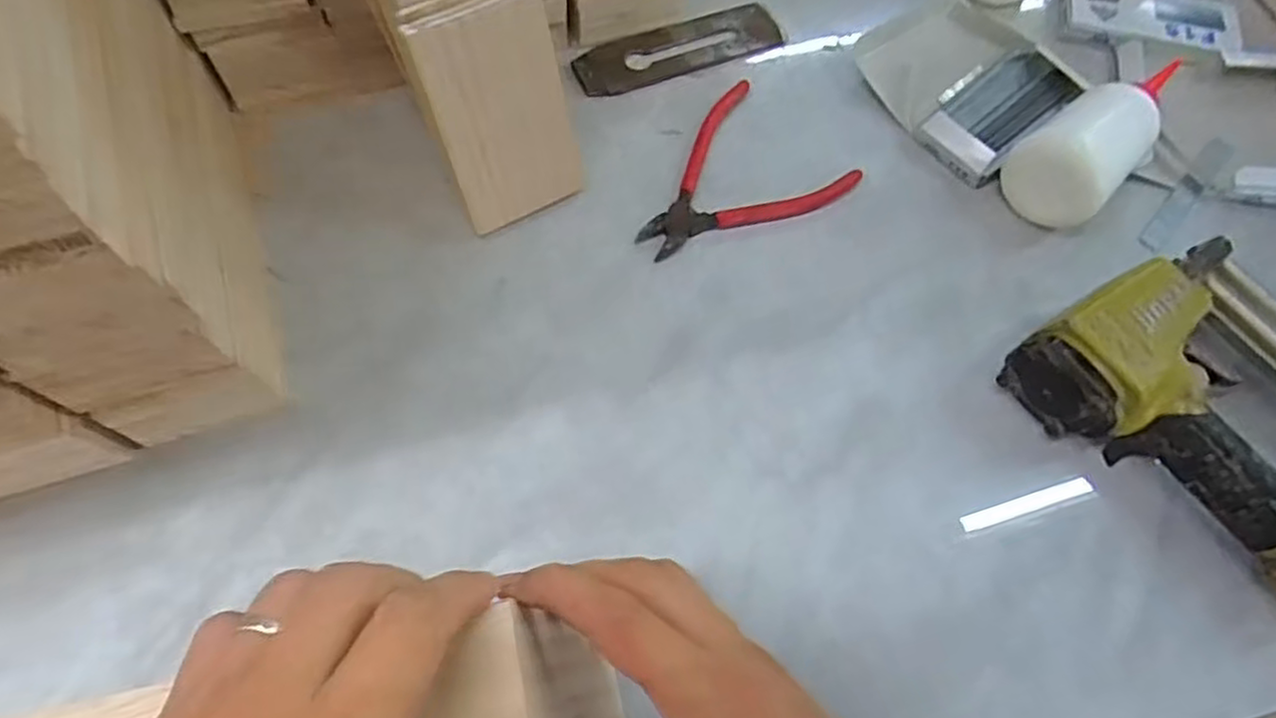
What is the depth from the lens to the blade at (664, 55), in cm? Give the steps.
Edges: (576, 79), (775, 21)
Physical span parallel to the image plane ≈ 15.0 cm
Apparent span = √((775 - 576)² + (79 - 21)²) = 207 px
Focal length ≈ 730 px
Distance = focal length · physical span / apparent span = 730 · 15.0 / 207 = 52.9 cm
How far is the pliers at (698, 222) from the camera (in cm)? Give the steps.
Edges: (635, 242), (863, 175)
Physical span parallel to the image plane ≈ 15.4 cm
Apparent span = √((863 - 635)² + (242 - 175)²) = 238 px
Distance = focal length · physical span / apparent span = 730 · 15.4 / 238 = 47.2 cm
